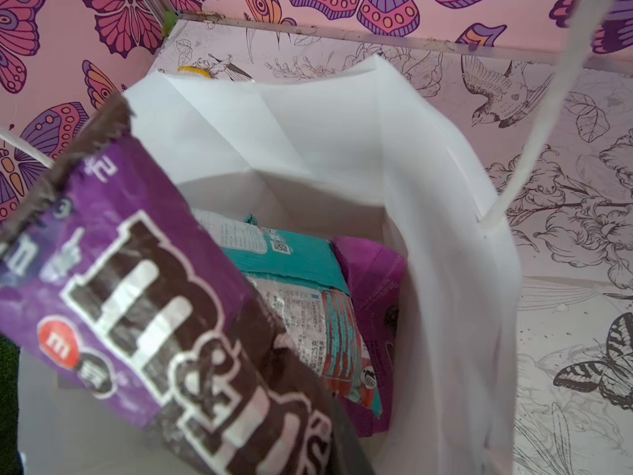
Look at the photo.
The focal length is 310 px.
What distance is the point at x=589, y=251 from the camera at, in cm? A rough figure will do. Around 33 centimeters.
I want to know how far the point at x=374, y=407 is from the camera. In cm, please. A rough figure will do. Looks like 17 centimeters.
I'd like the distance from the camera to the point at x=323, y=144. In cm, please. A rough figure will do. It's roughly 18 centimeters from the lens.
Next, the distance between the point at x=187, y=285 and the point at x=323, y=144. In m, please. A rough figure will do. Straight line: 0.14 meters.
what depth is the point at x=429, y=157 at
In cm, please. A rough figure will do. Around 12 centimeters.
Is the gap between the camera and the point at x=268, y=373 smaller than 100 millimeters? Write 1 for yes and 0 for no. 1
